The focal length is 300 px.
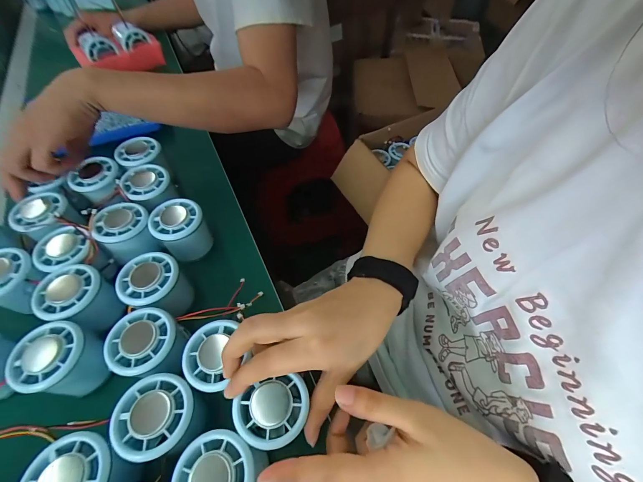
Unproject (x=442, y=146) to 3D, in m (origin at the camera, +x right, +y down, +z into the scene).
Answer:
(0.123, -0.096, 0.301)

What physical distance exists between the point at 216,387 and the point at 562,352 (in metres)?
0.250

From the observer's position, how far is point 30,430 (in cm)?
22.6

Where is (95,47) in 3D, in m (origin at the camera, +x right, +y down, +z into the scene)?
(-0.452, -0.387, 0.593)

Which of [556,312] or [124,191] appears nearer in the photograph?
[556,312]

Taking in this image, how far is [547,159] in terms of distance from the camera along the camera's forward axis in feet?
0.612

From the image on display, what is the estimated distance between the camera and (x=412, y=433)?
201 mm

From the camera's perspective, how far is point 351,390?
0.224m

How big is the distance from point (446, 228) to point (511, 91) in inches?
5.71

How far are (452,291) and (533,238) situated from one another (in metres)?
0.095

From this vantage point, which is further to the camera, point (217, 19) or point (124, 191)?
point (217, 19)

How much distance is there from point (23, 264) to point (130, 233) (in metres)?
0.106

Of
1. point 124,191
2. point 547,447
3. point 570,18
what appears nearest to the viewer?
point 570,18

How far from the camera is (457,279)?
26.2 cm

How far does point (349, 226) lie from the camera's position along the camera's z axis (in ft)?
3.765

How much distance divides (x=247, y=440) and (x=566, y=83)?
314mm

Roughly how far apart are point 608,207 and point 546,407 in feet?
0.464

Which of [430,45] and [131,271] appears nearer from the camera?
[131,271]

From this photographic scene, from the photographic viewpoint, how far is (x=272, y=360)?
214 millimetres

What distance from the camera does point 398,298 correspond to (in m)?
0.270

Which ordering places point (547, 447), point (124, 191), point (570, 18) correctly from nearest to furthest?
point (570, 18), point (547, 447), point (124, 191)

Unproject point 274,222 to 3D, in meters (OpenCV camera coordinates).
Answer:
(-0.168, -0.067, 1.048)

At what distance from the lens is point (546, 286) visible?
197mm
